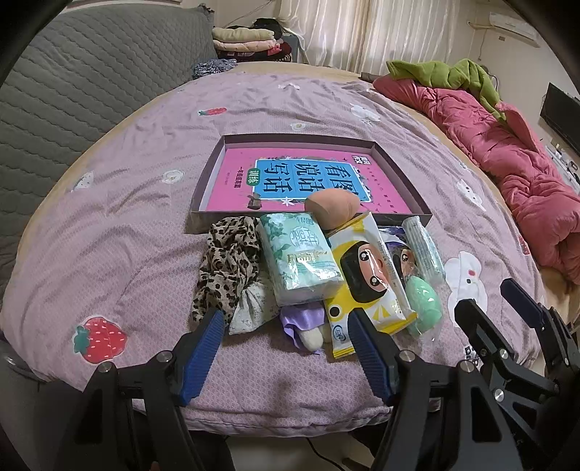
Report the depth value at the shallow box at 203,220. Reply in plain English.

From the viewpoint of this photo, the shallow box at 203,220 is 9.1 inches away.

Along the viewing direction, how far away is the tissue pack at 297,254? Reply in plain English.

The tissue pack at 297,254 is at a depth of 6.6 inches.

What is the distance between the camera and the plush doll at 332,207? Reply in plain English.

From the viewpoint of this photo, the plush doll at 332,207 is 7.7 inches away.

Let me know the depth of the yellow wipes pack at 366,275. Reply in plain English.

From the viewpoint of this photo, the yellow wipes pack at 366,275 is 7.0 inches away.

Distance from camera to the point at 292,371: does it exceed 10 inches? True or false?

False

The point at 440,239 and the leopard-print scarf at 227,261: which of them is farther from the lens? Reply in plain English.

In terms of distance to the camera, between the point at 440,239 and the leopard-print scarf at 227,261 the larger belongs to the point at 440,239.

